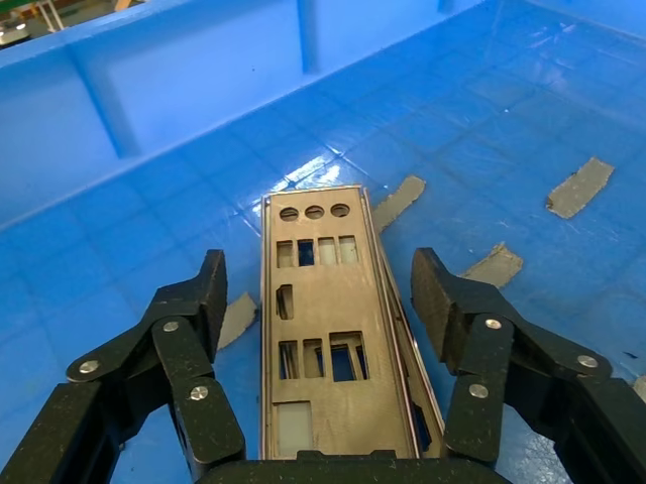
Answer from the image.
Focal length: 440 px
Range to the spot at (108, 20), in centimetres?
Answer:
18.0cm
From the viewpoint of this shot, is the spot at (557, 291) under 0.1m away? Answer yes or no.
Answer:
no
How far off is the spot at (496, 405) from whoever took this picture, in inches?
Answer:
3.5in
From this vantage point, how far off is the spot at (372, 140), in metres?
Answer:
0.233m
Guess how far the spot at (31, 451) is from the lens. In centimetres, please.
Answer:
7.5cm
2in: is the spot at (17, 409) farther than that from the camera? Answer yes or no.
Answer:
yes
